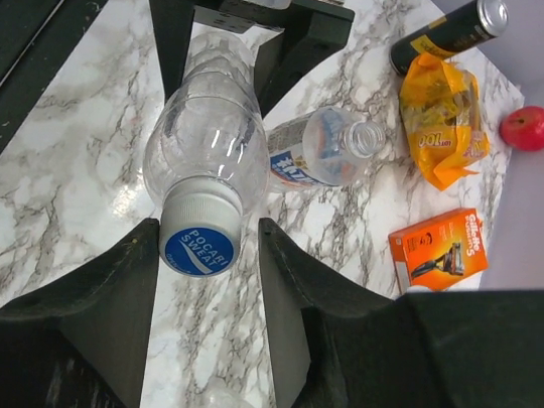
> If someone slid the dark can at <480, 20> over to the cap at <199, 232>, would it travel up or down in the frame?
Down
> Quick one: in the image, is the cap at <199, 232> right of the dark can at <480, 20> or left of it?
Left
> Quick one: is the dark can at <480, 20> farther from the lens than the cap at <199, 232>, or closer?
Farther
> Suppose the fingers open to 0.01 m. Is the cap at <199, 232> too wide to slip between them?
Yes
